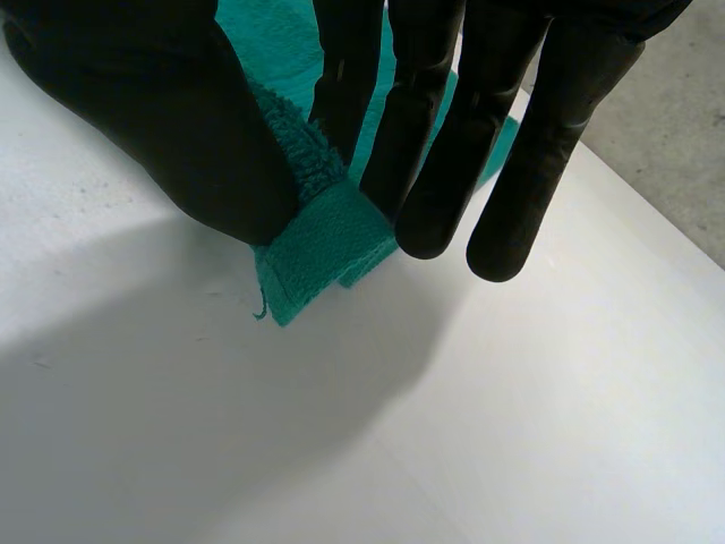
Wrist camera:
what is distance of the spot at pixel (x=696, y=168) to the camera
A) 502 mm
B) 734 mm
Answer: A) 502 mm
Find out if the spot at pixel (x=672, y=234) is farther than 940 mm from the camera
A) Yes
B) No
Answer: B) No
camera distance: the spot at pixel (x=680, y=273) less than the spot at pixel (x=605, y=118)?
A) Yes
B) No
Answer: A) Yes
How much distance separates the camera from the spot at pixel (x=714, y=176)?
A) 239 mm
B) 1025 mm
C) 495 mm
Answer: C) 495 mm
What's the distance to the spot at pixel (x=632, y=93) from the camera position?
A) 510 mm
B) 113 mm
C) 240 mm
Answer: A) 510 mm
